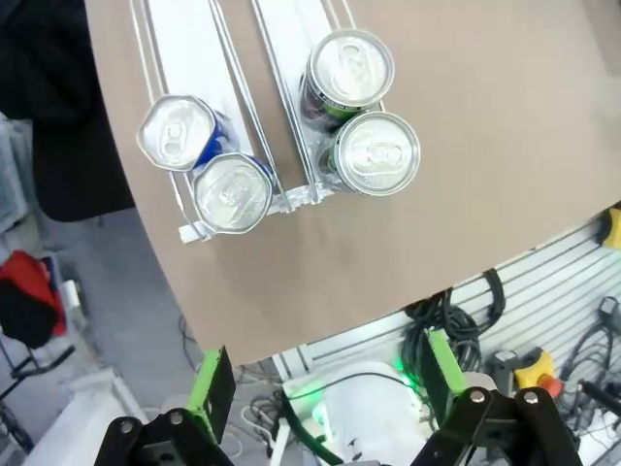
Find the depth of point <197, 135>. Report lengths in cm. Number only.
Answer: 20.4
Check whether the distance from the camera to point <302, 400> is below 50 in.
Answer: Yes.
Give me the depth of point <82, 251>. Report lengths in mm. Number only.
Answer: 1222
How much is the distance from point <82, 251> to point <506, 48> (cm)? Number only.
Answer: 151.0
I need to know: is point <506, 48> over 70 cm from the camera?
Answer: No.
